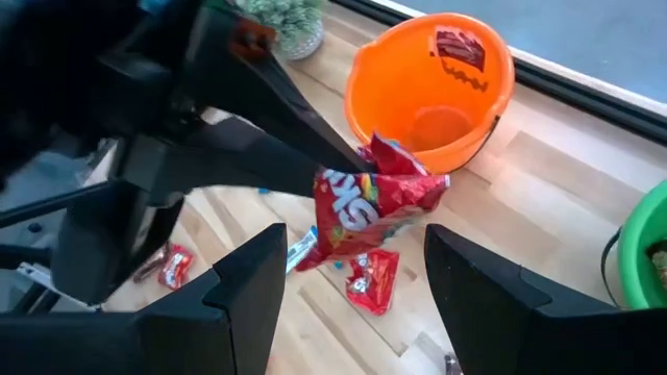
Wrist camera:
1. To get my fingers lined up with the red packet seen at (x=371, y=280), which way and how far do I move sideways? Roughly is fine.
38 millimetres to the right, roughly.
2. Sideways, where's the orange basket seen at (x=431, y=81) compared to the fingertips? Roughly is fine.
Estimate: 117 millimetres to the right.
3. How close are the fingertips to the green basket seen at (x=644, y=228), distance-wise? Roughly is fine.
Looks like 249 millimetres.
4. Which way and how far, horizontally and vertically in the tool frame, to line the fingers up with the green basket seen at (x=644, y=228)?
Go 212 millimetres to the right and 57 millimetres down.
